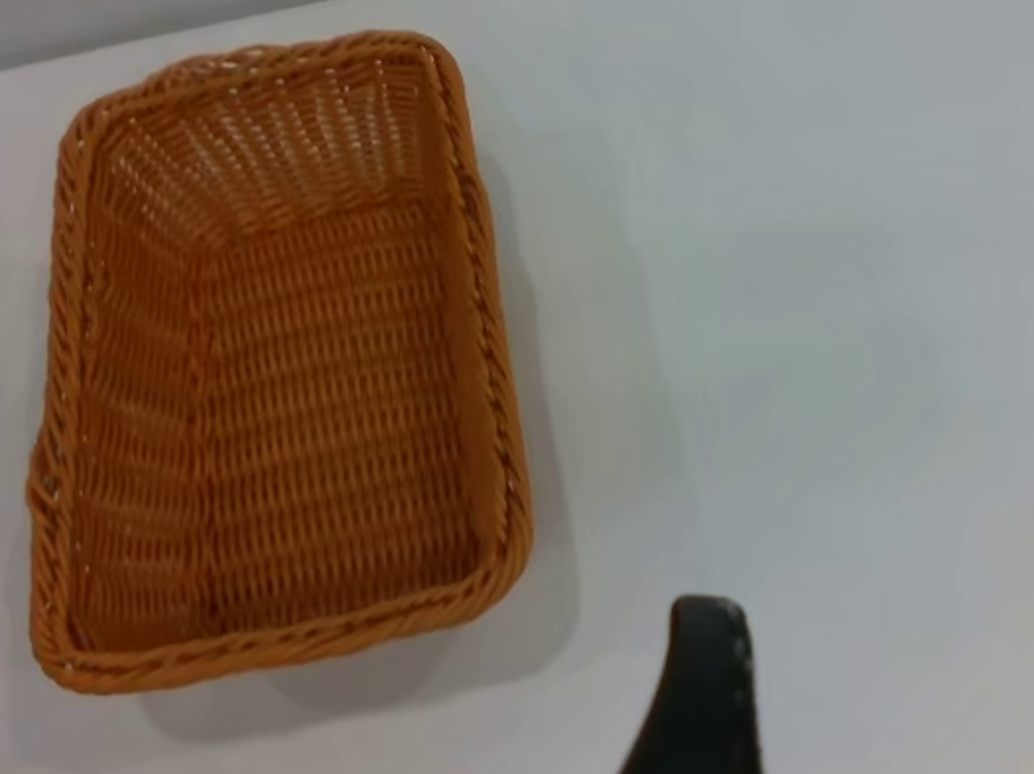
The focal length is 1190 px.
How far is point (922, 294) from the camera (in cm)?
58.0
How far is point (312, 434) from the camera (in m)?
0.571
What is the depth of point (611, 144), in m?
0.646
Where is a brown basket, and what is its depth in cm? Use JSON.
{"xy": [266, 363], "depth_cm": 59.4}
